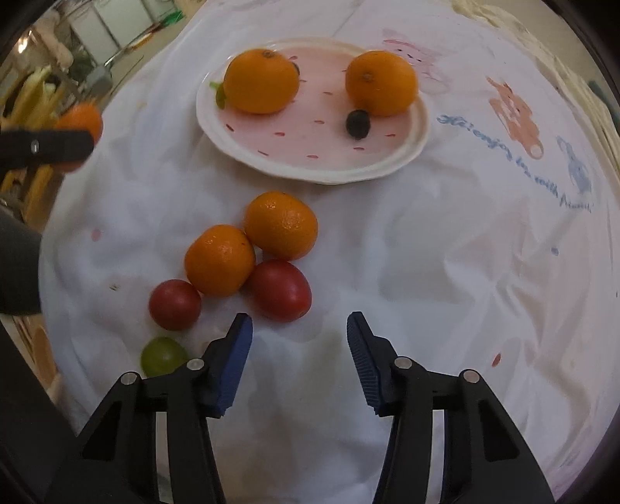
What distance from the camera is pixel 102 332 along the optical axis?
4.76 inches

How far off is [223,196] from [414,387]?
15.7 cm

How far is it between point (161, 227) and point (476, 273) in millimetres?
232

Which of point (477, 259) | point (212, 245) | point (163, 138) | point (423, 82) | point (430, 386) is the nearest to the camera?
point (430, 386)

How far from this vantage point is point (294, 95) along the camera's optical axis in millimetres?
168

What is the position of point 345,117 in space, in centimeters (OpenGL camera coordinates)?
(4.0, 12.3, -18.2)

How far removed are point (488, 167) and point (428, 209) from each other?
9.4cm

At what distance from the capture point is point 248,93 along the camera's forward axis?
145 mm

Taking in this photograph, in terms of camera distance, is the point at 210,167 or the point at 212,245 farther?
the point at 210,167

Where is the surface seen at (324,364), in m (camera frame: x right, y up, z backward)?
(0.013, -0.058, -0.122)

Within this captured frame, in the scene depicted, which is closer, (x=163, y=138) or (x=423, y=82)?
(x=163, y=138)

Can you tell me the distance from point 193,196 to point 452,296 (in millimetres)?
194

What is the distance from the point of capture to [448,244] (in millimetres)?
142

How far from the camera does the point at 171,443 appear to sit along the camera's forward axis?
41mm

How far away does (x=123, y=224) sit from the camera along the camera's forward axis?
0.471 ft

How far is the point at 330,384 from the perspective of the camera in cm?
11.6

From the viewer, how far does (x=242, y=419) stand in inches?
4.34

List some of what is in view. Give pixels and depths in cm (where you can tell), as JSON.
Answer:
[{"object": "green grape", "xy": [163, 356], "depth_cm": 10.8}, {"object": "dark sleeve", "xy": [17, 267]}, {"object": "plate", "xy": [411, 151], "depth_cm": 15.1}]
